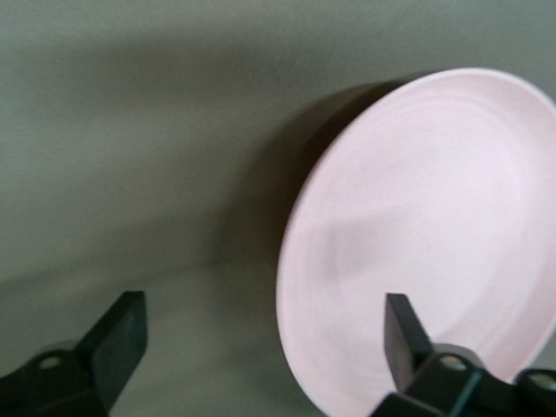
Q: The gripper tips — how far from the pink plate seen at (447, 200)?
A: approx 0.137 meters
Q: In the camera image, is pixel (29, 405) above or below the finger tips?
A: below
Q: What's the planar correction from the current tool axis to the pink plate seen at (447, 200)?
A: 0.100 meters to the right and 0.030 meters up
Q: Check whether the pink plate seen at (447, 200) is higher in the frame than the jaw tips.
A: yes
